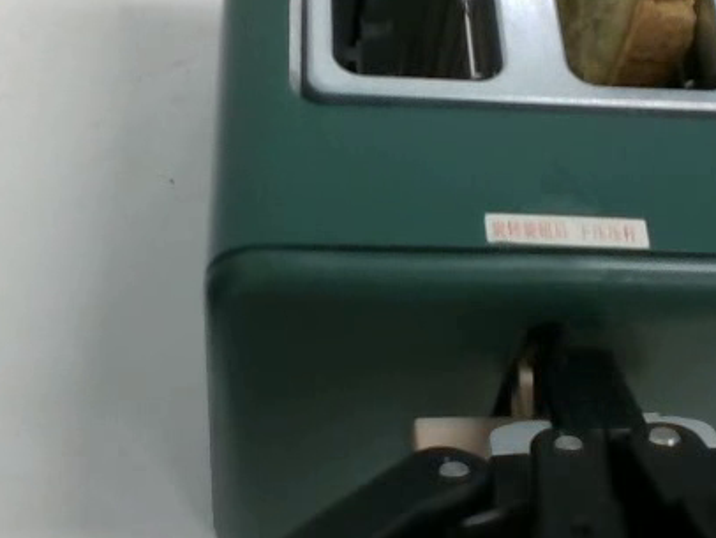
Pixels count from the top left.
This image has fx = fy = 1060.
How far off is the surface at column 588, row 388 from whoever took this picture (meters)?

I'd say 0.177 m.

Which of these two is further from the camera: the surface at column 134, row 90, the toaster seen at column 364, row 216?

The surface at column 134, row 90 sits farther back.

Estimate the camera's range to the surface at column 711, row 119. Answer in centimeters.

That's 21.5 cm.

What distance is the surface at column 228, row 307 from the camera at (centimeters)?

Looks like 19.3 cm.

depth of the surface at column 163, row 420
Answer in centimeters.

Looks like 34.4 cm.

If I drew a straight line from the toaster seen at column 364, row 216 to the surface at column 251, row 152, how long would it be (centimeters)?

I get 2.6 cm.

